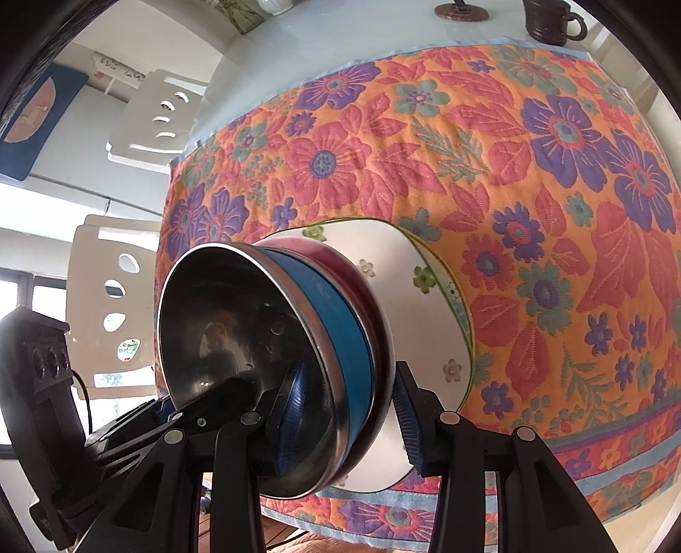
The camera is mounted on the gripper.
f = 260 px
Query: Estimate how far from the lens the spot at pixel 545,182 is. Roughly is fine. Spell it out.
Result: One hundred forty-seven millimetres
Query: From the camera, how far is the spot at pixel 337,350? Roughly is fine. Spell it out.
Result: Eighty-three millimetres
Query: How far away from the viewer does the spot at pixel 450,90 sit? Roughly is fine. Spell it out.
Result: One hundred eighty-two millimetres
